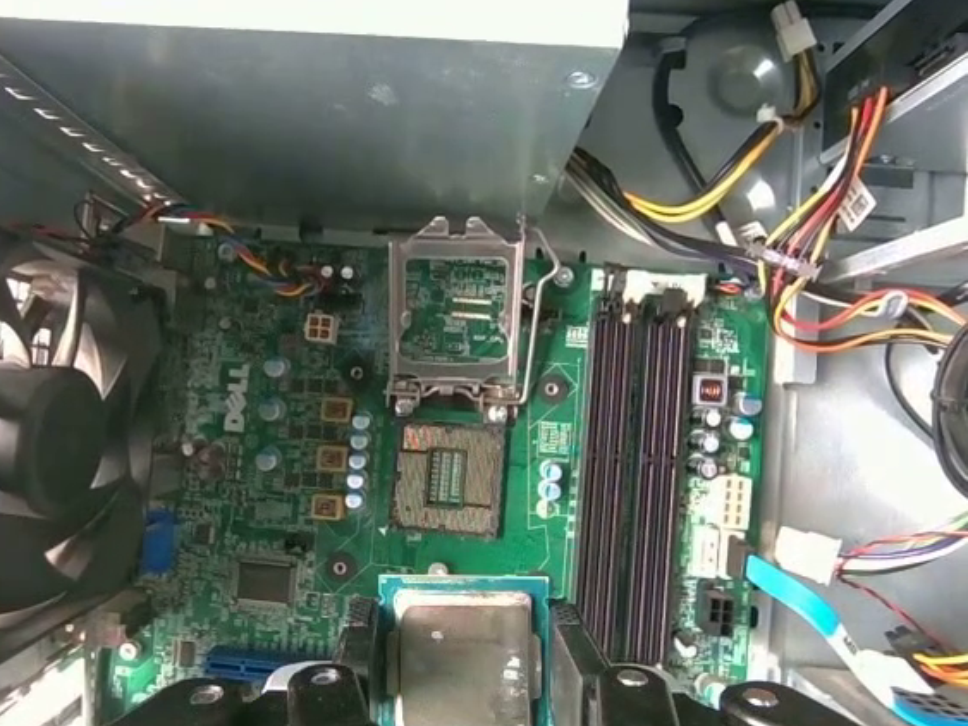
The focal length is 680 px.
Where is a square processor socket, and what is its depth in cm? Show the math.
Location: (451, 482)
Endpoints: (398, 475), (503, 482)
Span in pixels = √((503 − 398)² + (482 − 475)²) = 105 px
Actual span ≈ 4.0 cm
Distance from the camera = focal length × actual span ÷ span in pixels = 680 × 4.0 ÷ 105 = 25.9 cm
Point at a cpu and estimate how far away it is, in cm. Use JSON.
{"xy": [461, 663], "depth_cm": 14.9}
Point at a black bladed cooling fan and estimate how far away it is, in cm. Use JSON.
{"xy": [24, 461], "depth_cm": 15.2}
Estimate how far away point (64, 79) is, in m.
0.155
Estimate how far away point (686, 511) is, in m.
0.255
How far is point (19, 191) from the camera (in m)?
0.188
